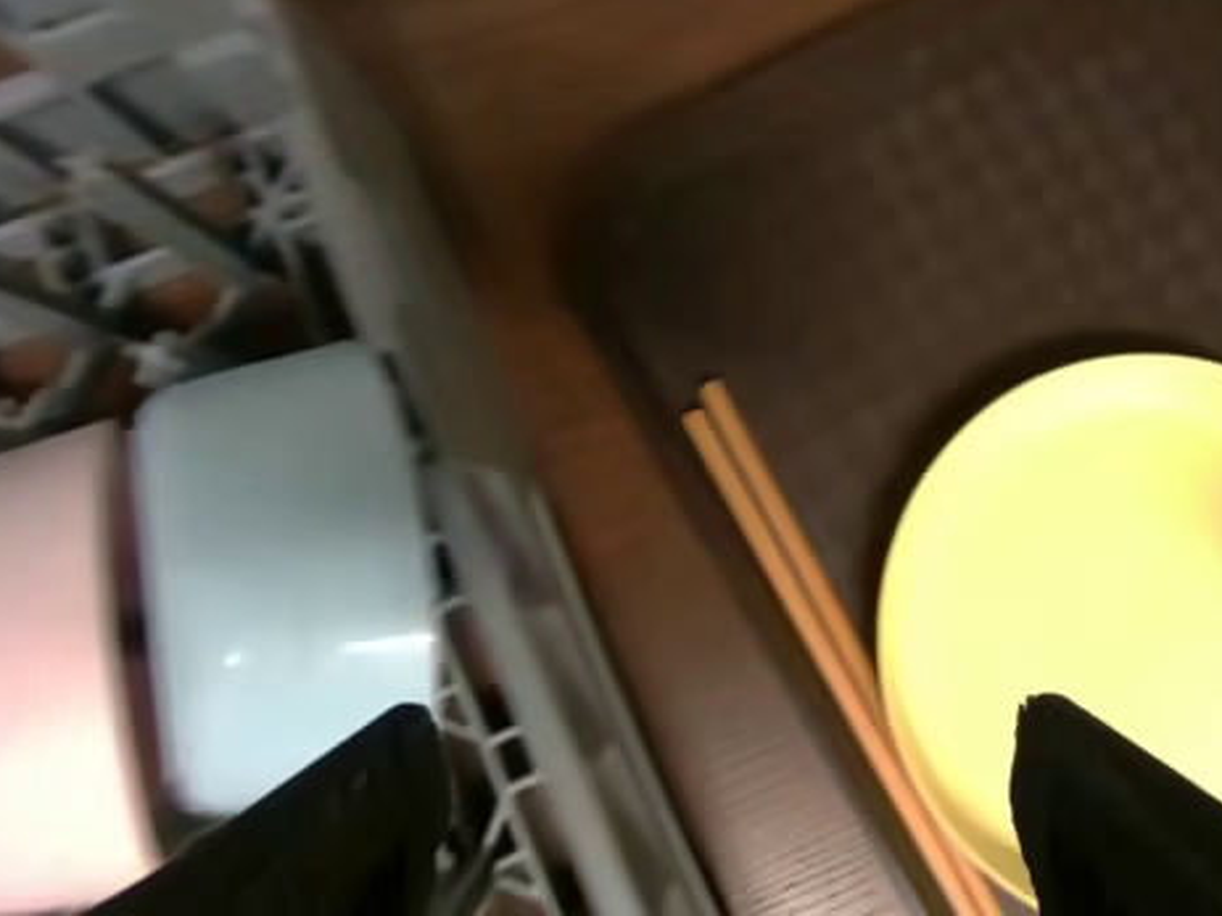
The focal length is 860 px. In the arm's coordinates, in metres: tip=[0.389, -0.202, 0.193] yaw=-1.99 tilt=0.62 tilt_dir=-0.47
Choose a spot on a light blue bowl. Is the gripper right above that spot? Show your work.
Light blue bowl: at (283, 576)
Spot straight below the gripper: (684, 635)
Gap right in the picture ~ -0.080 m
Gap up in the picture ~ 0.018 m
Picture right, in the arm's axes = (cos(yaw), sin(yaw)) = (cos(-1.99), sin(-1.99)) = (-0.407, -0.913)
Picture up, in the arm's axes = (-sin(yaw), cos(yaw)) = (0.913, -0.407)
Move = gap right * picture right + gap up * picture up = -0.080 * (-0.407, -0.913) + 0.018 * (0.913, -0.407) = (0.049, 0.066) m
New position = tip + move = (0.389, -0.202) + (0.049, 0.066) = (0.438, -0.136) m
Length of the move = sqrt(0.049**2 + 0.066**2) = 0.082 m
Lined up (within 0.02 m)? 0.082 >= 0.02, so no
